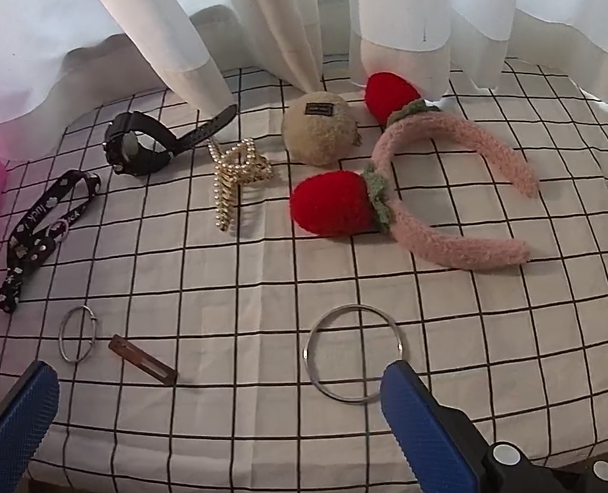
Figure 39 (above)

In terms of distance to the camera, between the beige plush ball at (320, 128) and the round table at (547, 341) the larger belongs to the beige plush ball.
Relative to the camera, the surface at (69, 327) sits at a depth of 310 mm.
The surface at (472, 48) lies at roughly 366 mm from the camera.
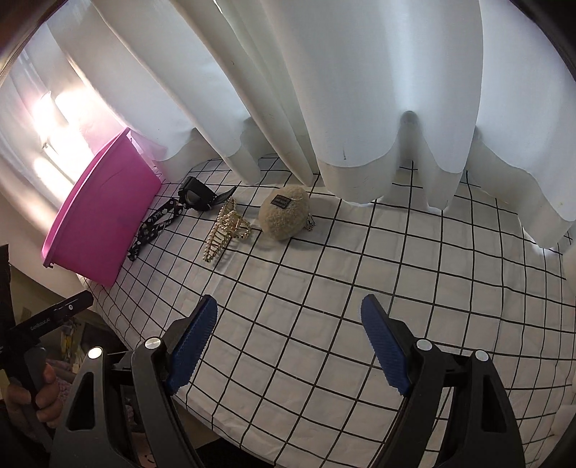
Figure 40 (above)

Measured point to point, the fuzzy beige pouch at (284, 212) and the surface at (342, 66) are 175 mm apart.
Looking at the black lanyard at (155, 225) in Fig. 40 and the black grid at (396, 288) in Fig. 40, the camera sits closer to the black grid.
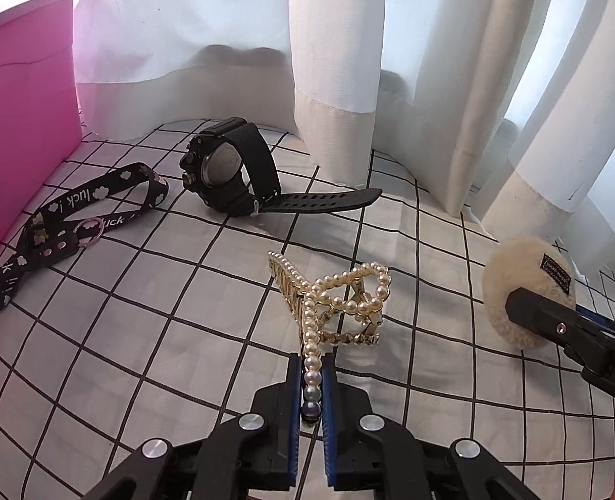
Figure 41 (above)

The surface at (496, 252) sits 158 mm from the camera.
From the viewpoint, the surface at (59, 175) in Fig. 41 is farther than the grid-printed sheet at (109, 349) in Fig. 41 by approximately 92 mm.
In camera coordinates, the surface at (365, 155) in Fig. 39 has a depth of 366 mm.
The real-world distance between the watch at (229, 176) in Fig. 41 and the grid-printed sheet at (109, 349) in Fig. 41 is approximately 140 mm.
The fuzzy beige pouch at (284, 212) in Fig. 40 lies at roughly 263 mm from the camera.
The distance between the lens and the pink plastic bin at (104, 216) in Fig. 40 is 340 mm.
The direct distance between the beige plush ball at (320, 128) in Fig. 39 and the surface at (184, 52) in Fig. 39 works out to 144 mm.
